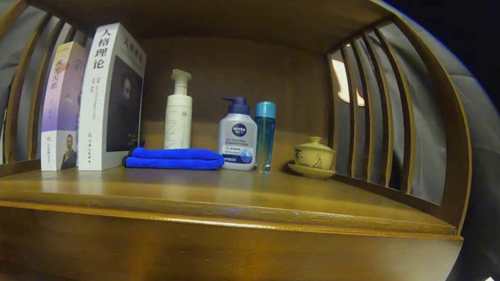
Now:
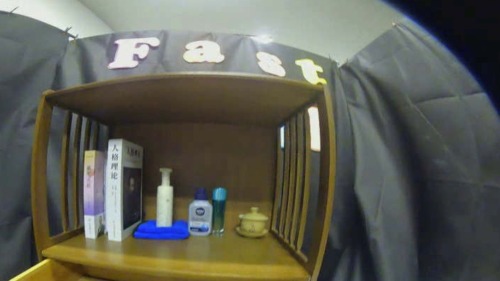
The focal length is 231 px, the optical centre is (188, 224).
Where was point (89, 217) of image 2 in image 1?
[49, 134]
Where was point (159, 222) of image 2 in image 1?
[170, 145]
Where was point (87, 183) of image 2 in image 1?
[52, 84]
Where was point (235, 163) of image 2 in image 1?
[277, 83]
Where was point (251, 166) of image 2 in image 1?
[298, 89]
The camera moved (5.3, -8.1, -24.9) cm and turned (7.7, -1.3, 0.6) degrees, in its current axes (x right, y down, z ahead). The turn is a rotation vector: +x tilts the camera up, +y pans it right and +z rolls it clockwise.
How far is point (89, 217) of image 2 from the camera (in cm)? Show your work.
Match in image 1: (49, 134)
Lens distortion: too large to triangulate
Depth: about 52.1 cm
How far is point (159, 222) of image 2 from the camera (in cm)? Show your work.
Match in image 1: (170, 145)
Lens distortion: too large to triangulate
Depth: about 61.2 cm
